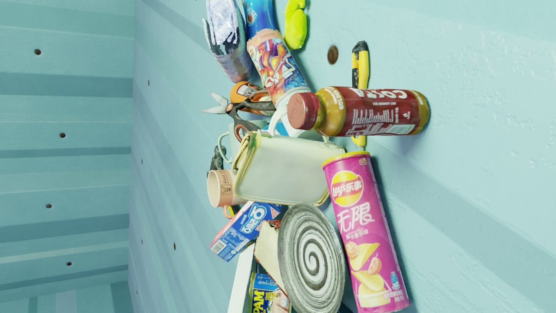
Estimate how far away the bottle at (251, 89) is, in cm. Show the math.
Endpoints: (230, 101), (274, 110)
Physical span ≈ 9.6 cm
Span in the image = √((274 - 230)² + (110 - 101)²) = 45 px
Focal length ≈ 400 px
Distance from the camera = focal length × physical span / span in the image = 400 × 9.6 / 45 = 85.3 cm
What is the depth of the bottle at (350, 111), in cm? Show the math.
Endpoints: (287, 111), (429, 111)
Physical span ≈ 16.6 cm
Span in the image = 429 - 287 = 142 px
Distance from the camera = focal length × physical span / span in the image = 400 × 16.6 / 142 = 46.8 cm
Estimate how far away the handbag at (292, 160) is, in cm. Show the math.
Endpoints: (238, 151), (344, 151)
Physical span ≈ 16.6 cm
Span in the image = 344 - 238 = 106 px
Distance from the camera = focal length × physical span / span in the image = 400 × 16.6 / 106 = 62.6 cm
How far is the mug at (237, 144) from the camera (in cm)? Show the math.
Endpoints: (264, 120), (225, 162)
Physical span ≈ 12.4 cm
Span in the image = √((264 - 225)² + (162 - 120)²) = 57 px
Distance from the camera = focal length × physical span / span in the image = 400 × 12.4 / 57 = 87.0 cm
